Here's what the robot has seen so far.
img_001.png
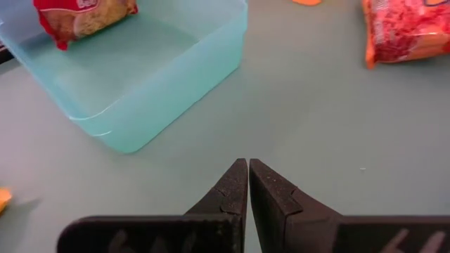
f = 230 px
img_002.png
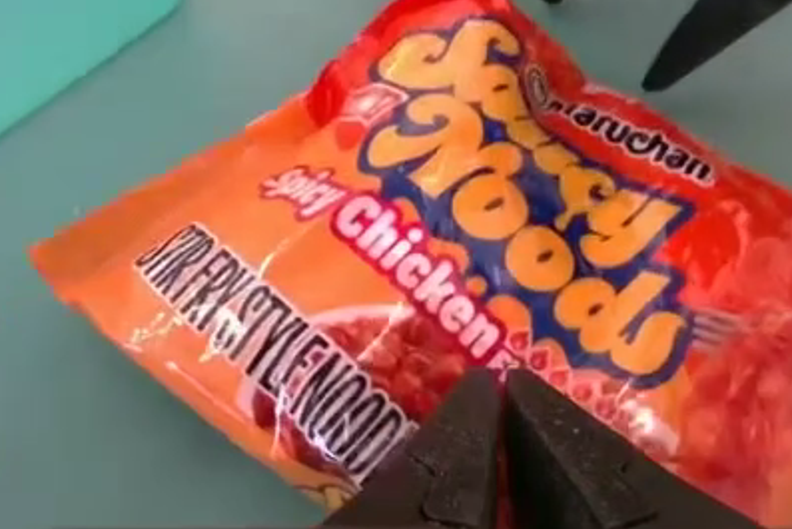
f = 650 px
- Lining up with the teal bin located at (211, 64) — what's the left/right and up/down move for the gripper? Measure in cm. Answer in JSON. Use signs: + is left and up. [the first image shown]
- {"left_cm": 2.5, "up_cm": 3.9}
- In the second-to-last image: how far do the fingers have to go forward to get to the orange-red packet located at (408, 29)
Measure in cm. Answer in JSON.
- {"estimate_cm": 15.6}
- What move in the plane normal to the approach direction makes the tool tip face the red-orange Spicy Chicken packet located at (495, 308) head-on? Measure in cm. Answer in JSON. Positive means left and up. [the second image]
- {"left_cm": 0.1, "up_cm": 1.4}
